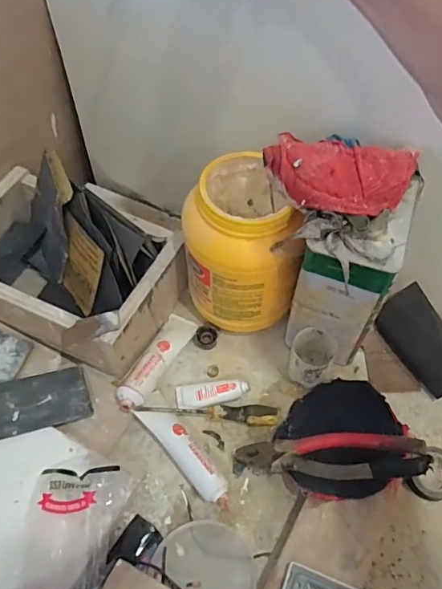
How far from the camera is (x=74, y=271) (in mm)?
707

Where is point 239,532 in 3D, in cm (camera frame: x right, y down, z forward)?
(2.2, 28.5, 56.3)

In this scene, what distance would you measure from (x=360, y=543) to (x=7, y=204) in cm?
66.5

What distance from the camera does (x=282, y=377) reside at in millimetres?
690

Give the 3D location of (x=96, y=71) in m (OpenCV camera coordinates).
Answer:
(-0.174, -0.314, 0.728)

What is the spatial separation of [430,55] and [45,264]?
622mm

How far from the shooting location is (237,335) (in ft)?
2.355

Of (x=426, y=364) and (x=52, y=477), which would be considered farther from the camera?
(x=426, y=364)

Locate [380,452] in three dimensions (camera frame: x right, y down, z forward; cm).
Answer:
(18.1, 17.9, 52.7)

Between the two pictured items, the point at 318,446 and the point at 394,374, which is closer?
the point at 318,446

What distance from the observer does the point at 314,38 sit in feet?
1.778

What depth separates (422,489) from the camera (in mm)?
583

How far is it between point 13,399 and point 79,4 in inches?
20.02

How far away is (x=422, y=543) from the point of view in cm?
56.3

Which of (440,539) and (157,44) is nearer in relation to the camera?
(440,539)

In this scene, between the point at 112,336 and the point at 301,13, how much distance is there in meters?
0.412

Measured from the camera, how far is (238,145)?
714 mm

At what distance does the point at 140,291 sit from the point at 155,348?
9.0cm

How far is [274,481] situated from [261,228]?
12.51 inches

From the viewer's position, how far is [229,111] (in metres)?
0.672

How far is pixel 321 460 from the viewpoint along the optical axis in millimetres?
549
